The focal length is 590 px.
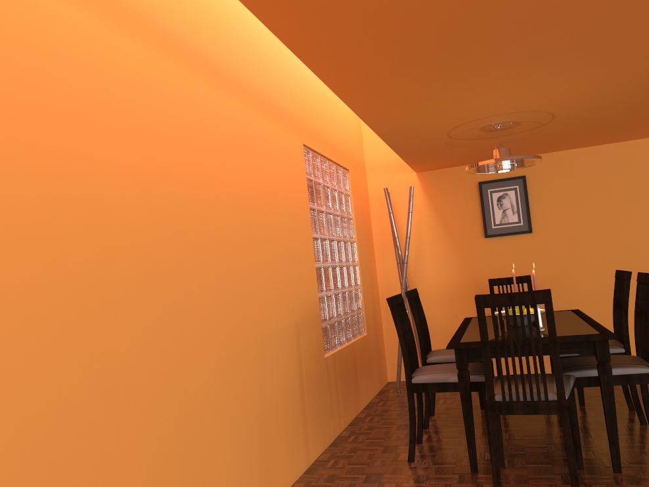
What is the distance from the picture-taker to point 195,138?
2168 millimetres

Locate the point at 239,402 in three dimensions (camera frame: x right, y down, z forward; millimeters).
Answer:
(-330, 614, 2264)

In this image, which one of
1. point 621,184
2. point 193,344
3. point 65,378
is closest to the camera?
point 65,378

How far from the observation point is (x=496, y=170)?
3.45 metres

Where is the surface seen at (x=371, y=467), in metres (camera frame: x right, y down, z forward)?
(0.22, 1.07, 2.81)

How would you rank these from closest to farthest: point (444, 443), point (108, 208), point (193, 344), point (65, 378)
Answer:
point (65, 378) < point (108, 208) < point (193, 344) < point (444, 443)

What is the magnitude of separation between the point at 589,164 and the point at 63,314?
415 cm

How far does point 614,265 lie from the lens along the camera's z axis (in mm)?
4439

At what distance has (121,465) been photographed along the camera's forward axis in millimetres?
1562

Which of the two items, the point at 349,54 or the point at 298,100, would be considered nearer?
the point at 349,54

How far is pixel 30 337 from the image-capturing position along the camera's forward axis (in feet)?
4.32

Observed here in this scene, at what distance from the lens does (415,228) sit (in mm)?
4881

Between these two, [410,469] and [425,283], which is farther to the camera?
[425,283]

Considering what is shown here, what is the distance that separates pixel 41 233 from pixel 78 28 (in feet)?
1.98

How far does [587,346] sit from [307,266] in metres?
1.46

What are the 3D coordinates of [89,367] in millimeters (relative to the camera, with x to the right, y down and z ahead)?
(-600, 317, 1490)

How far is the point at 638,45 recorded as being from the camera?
2325 mm

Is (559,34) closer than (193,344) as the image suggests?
No

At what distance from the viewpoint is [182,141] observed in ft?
6.81

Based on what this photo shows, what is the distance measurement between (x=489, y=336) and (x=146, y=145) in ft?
5.79

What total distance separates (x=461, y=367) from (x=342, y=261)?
1.53m

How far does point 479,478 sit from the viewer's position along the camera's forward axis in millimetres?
2522

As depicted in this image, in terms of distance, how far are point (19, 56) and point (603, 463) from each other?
266 centimetres
